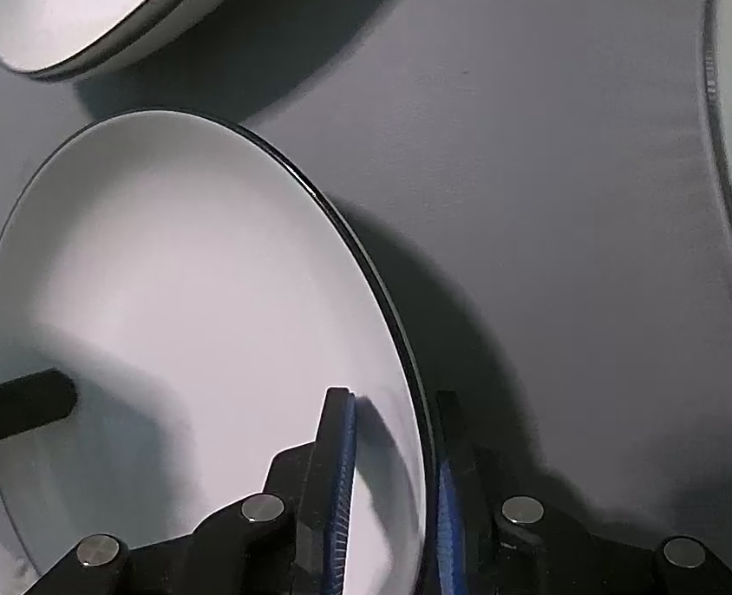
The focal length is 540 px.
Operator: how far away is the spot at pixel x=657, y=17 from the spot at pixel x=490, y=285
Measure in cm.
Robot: About 8.2 cm
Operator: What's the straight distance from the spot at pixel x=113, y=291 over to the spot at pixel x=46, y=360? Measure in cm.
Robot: About 4.0 cm
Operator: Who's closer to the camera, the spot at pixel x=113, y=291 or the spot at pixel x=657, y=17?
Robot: The spot at pixel x=657, y=17
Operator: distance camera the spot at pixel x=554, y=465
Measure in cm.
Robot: About 11.9 cm
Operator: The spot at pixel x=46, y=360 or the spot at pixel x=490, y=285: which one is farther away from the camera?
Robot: The spot at pixel x=46, y=360
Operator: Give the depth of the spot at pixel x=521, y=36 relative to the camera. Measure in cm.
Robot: About 12.1 cm
